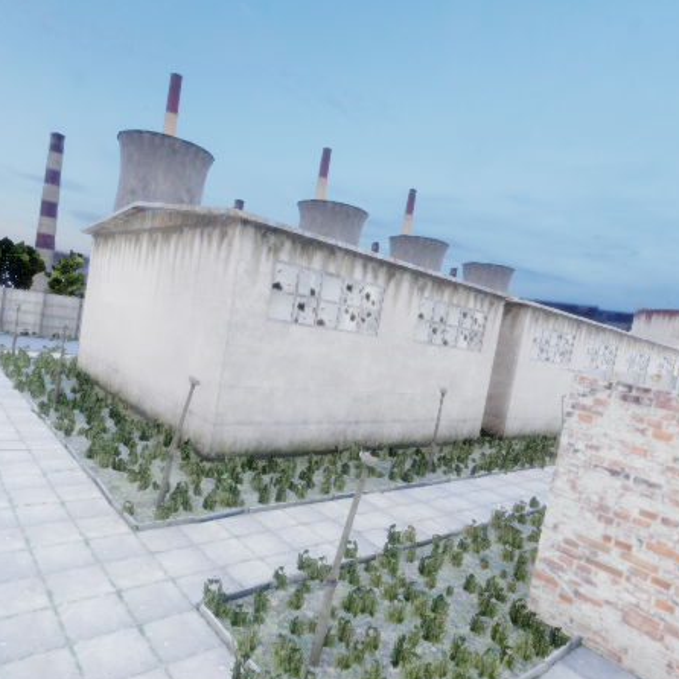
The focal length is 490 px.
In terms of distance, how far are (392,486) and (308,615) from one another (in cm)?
808

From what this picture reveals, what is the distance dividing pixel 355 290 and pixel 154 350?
17829mm

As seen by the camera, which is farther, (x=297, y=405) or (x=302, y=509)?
(x=297, y=405)

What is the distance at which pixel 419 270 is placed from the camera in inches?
823

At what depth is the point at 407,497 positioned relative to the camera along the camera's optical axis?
15.9 meters

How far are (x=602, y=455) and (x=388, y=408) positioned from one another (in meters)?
12.4

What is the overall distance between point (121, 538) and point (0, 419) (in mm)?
9765

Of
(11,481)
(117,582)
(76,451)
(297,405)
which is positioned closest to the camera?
(117,582)

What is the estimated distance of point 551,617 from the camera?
9.72m

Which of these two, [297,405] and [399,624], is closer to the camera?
[399,624]

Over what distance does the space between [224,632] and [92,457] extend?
347 inches

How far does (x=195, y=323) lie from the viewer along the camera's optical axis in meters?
17.1

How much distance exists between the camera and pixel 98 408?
19.1 m

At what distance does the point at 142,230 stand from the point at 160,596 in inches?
686

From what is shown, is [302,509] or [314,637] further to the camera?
[302,509]

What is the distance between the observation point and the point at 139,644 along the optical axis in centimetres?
696

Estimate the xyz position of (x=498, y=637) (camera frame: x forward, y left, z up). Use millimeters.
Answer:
(8685, -2811, -5317)

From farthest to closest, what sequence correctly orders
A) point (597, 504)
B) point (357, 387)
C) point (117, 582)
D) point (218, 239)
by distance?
1. point (357, 387)
2. point (218, 239)
3. point (597, 504)
4. point (117, 582)

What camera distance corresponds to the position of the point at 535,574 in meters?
10.0

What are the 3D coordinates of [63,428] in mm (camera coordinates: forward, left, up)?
(16075, 9516, -3075)

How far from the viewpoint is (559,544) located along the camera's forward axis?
32.1 feet

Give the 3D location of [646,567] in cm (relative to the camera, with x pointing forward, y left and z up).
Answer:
(872, -533, -400)

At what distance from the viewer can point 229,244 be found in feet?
52.2
